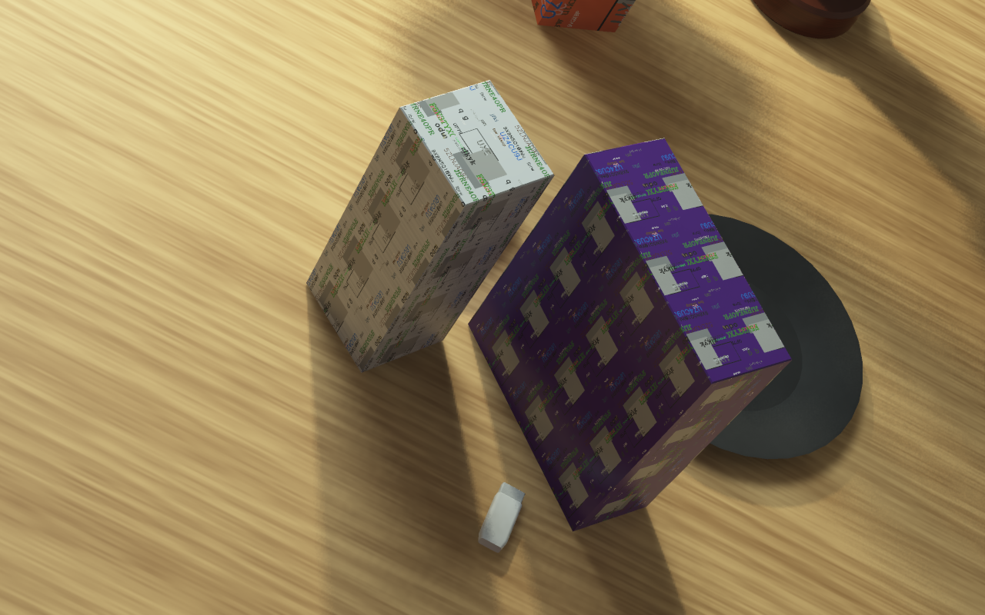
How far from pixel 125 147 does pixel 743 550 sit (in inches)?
20.26

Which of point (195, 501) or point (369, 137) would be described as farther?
point (369, 137)

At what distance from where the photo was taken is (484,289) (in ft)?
4.313

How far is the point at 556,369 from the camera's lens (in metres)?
1.207

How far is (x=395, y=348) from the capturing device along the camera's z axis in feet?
4.051

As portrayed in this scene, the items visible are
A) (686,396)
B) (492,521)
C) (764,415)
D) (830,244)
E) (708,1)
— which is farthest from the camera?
(708,1)

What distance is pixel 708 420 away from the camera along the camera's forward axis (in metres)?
1.138

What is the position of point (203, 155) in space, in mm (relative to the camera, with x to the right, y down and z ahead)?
(-204, -107, 1286)

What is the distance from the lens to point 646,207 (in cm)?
112.4

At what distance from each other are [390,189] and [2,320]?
0.262m

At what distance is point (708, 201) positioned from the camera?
4.730 feet

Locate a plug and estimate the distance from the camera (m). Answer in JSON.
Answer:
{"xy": [501, 517], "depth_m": 1.208}

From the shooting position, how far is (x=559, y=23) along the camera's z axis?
147.8cm

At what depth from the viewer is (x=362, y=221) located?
1.175m

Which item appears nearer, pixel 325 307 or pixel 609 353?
pixel 609 353

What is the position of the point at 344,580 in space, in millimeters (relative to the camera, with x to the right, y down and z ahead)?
(-94, 172, 1153)

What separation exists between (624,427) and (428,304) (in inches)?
6.01

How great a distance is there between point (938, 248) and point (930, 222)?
26mm
